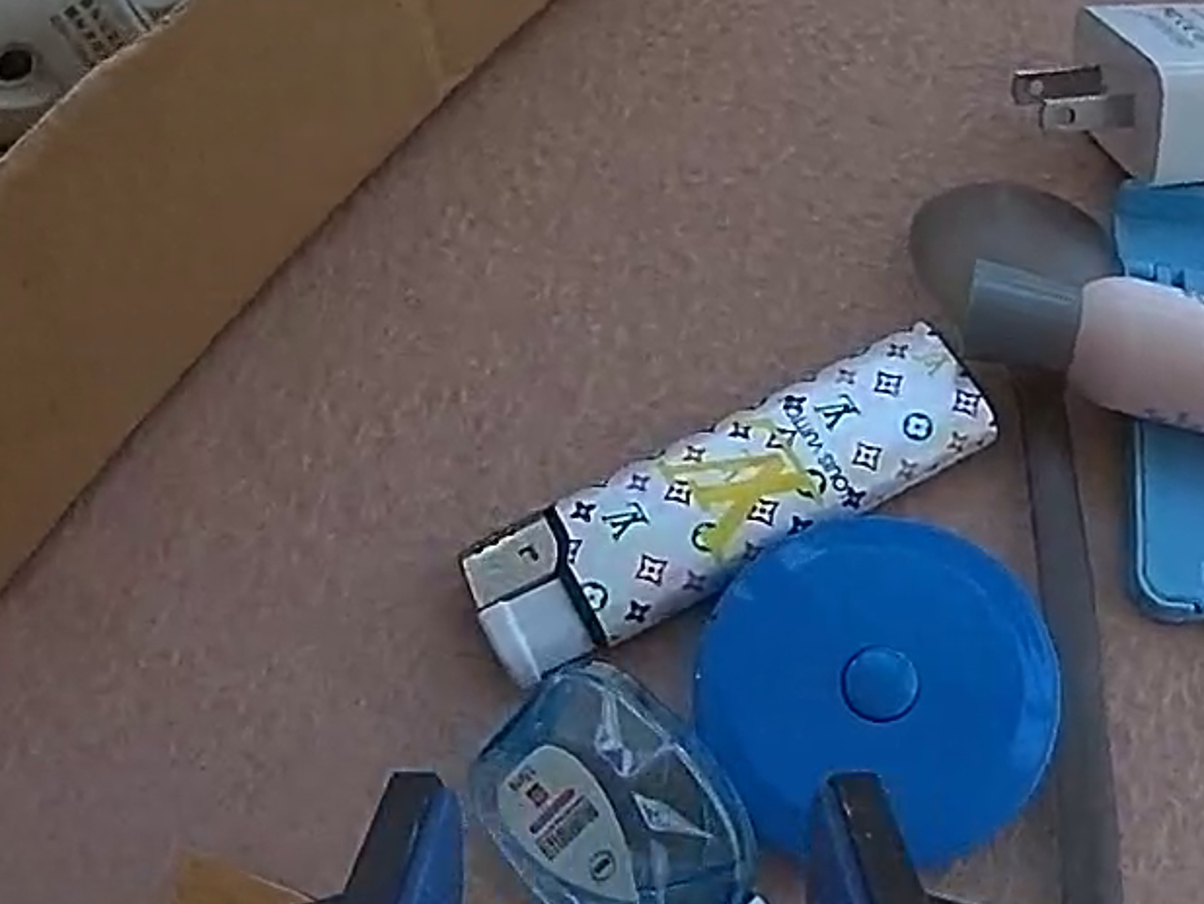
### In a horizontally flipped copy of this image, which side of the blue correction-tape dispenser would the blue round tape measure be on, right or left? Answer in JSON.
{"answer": "left"}

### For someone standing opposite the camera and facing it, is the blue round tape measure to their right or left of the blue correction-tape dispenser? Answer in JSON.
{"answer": "left"}

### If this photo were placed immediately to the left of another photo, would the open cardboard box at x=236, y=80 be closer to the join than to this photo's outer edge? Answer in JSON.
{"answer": "no"}

